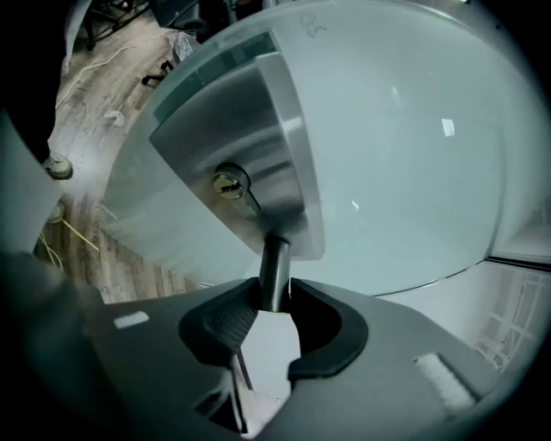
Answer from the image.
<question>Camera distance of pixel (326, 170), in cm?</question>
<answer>about 21.8 cm</answer>
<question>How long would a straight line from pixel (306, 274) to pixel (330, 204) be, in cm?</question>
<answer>about 33.6 cm</answer>
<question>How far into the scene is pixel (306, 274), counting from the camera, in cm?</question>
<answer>about 48.6 cm</answer>
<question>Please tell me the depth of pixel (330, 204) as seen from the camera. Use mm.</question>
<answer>about 262 mm</answer>
